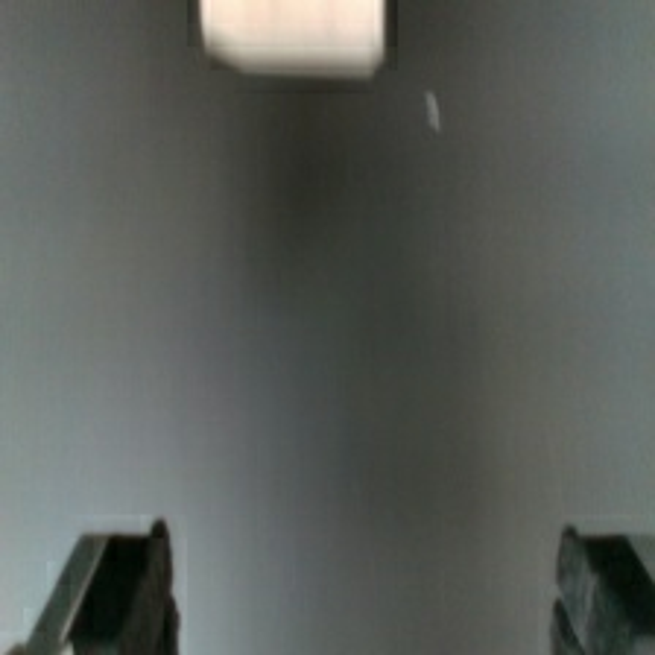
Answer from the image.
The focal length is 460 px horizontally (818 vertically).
depth of the spot at [527, 492] (cm) = 12.1
sensor-to-spot at [498, 250] distance (cm) = 11.4
measured depth of the spot at [334, 603] (cm) = 12.6
measured distance the spot at [527, 492] to the spot at [103, 457] (cm) = 11.3
depth reading for the spot at [68, 54] (cm) = 11.1
est. distance the spot at [334, 603] to the spot at [68, 54] (cm) = 10.3
